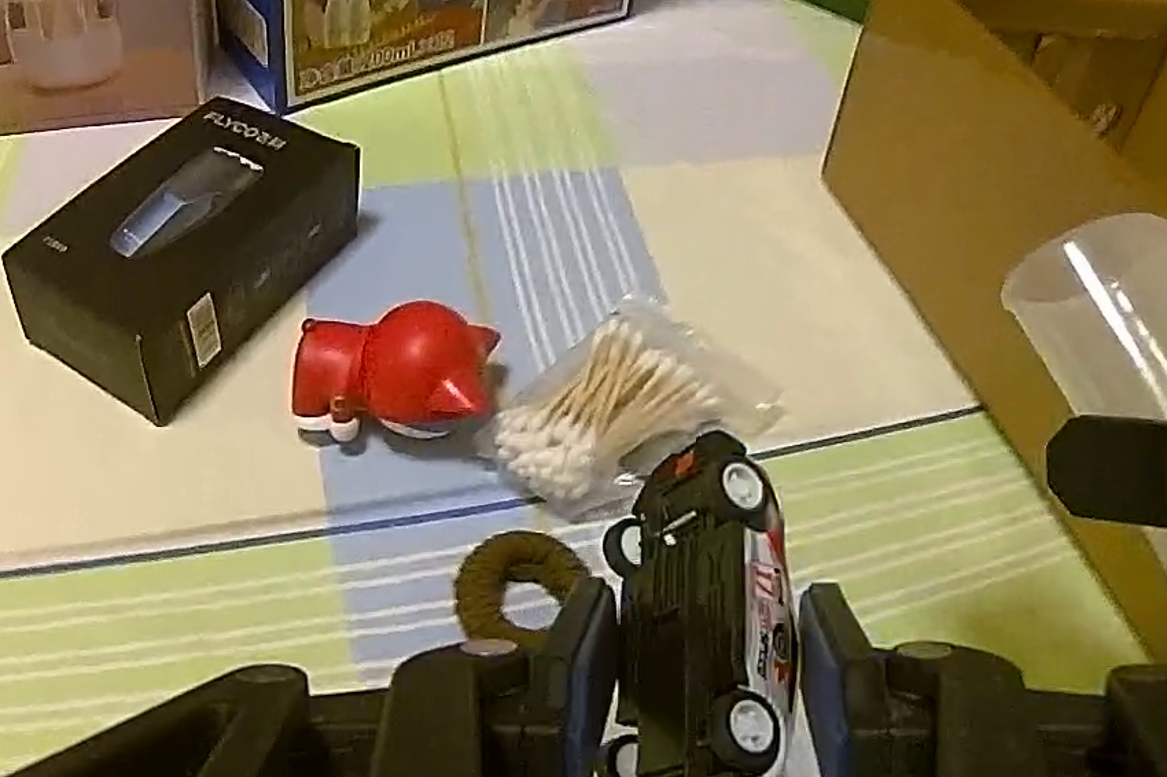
Operator: Would making a life-size cutout of the glossy red rounded figurine as large as the black box at x=179, y=251 really is require scaling it down?
Robot: no
Operator: In a largest-first ranking, would it be wrong to place the black box at x=179, y=251 behind the glossy red rounded figurine?
Robot: yes
